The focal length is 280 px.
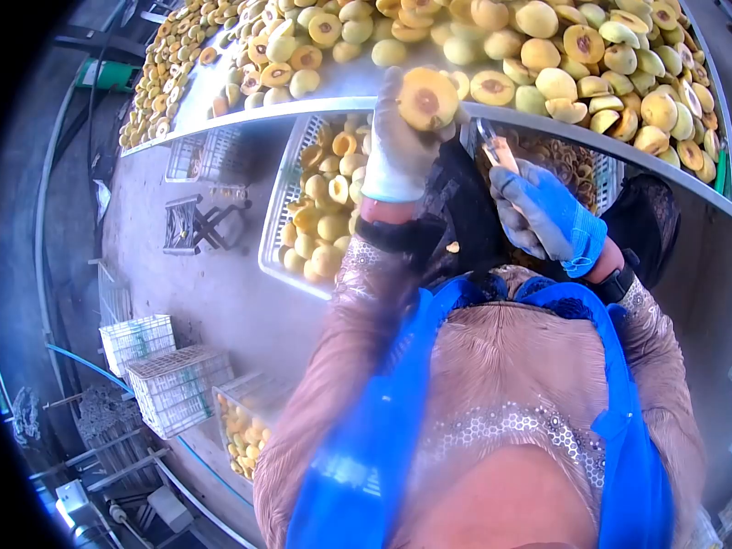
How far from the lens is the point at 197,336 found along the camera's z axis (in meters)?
1.475

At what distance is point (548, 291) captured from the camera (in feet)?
0.784

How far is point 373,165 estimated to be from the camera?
0.282 meters

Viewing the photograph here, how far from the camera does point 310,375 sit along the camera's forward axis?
26.8cm

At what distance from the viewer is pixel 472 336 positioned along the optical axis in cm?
23.7

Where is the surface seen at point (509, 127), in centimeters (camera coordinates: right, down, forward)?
(34.9, -38.0, 57.6)

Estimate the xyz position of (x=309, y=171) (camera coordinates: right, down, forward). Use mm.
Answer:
(-157, -273, 708)

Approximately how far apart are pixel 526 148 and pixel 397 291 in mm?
521

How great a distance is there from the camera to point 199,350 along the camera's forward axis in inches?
53.15

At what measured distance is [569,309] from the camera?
0.771 ft

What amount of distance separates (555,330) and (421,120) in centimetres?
24.9

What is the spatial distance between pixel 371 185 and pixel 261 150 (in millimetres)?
959

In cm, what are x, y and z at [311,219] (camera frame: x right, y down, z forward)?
(-13.0, -13.0, 65.0)

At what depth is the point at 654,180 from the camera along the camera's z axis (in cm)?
24.8

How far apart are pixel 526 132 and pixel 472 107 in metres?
0.354

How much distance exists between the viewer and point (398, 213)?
306 millimetres
